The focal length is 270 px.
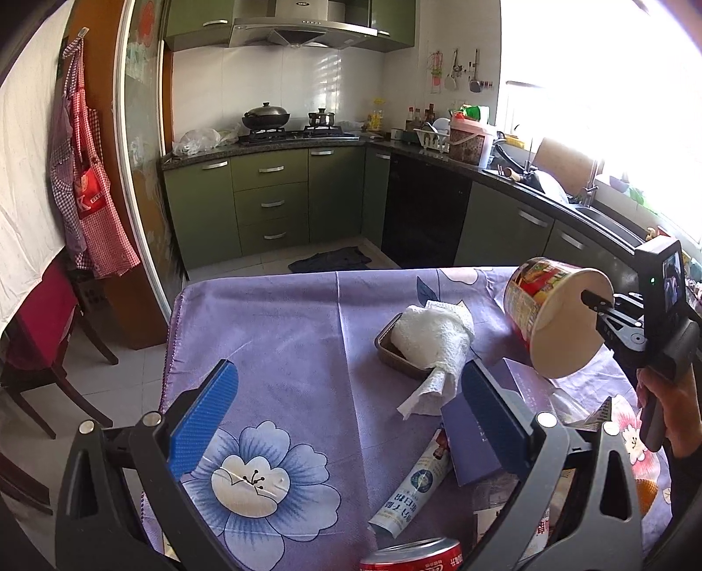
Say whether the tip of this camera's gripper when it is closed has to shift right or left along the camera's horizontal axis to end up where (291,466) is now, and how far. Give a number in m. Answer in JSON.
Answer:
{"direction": "left", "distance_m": 0.047}

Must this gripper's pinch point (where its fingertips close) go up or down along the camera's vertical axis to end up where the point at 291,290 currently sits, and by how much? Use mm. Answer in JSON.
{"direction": "up", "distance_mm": 32}

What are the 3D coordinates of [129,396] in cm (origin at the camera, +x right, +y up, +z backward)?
(-100.9, -49.7, -86.0)

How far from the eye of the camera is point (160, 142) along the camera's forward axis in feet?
3.770

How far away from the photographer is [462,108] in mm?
949

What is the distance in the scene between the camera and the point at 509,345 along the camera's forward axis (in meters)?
0.304

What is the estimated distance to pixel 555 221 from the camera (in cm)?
68.9

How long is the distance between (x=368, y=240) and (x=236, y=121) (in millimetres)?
1322

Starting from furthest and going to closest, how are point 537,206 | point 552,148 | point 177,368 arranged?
point 552,148, point 537,206, point 177,368

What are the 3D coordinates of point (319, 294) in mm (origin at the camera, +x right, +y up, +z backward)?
(-39, -8, -354)

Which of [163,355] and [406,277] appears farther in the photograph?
[163,355]

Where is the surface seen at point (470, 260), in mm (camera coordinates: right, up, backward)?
(543, 125, -1122)

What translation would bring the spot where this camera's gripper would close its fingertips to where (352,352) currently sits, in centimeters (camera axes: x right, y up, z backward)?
(0.4, -3.6, -16.2)

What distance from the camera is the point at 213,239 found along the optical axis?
1.505 meters

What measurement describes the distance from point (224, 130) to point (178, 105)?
424 mm

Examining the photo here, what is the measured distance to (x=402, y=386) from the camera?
258mm

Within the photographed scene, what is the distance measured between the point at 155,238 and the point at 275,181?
776mm

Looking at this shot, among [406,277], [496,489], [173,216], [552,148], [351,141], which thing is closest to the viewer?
[496,489]

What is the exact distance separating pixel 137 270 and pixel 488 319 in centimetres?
118.0

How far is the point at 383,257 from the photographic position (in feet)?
5.975

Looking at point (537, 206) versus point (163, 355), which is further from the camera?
point (163, 355)

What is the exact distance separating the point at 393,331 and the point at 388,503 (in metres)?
0.185

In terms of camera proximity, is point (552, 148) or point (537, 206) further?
point (552, 148)

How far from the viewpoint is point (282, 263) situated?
1.778m

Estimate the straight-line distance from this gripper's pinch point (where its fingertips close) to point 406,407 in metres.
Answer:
0.125

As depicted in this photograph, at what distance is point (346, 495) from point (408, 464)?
59mm

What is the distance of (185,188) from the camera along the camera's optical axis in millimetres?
1251
